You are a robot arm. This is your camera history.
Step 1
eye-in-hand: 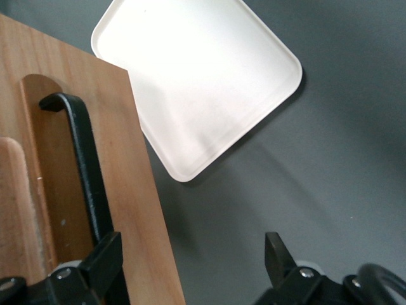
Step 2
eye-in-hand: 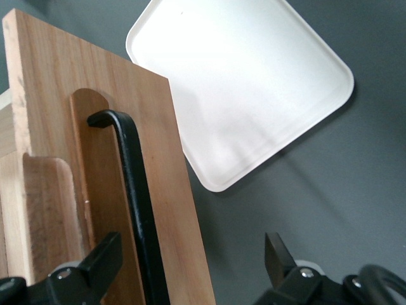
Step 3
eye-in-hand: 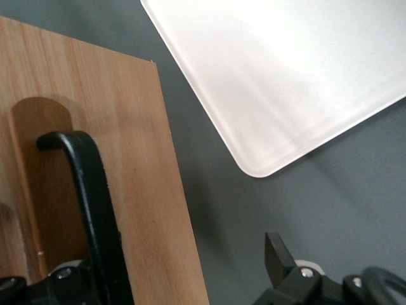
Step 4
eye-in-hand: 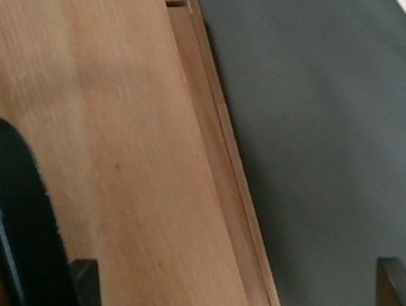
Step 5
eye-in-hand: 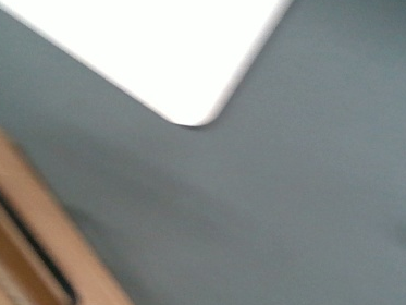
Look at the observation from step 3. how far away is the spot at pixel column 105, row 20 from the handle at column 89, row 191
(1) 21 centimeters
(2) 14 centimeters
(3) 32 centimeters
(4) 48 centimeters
4
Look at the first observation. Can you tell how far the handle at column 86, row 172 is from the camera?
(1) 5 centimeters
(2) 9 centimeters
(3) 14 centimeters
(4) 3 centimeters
3
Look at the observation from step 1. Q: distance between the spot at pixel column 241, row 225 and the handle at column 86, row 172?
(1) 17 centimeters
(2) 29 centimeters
2
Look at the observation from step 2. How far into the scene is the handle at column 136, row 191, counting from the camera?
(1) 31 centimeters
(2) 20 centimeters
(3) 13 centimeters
3
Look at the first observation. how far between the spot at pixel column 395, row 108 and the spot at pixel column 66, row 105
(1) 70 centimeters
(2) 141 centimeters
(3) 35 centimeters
3
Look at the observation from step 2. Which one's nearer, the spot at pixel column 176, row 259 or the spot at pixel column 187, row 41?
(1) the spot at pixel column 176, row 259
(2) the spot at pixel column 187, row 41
1
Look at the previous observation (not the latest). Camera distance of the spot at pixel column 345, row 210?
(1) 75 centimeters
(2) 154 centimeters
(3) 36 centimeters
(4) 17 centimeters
3
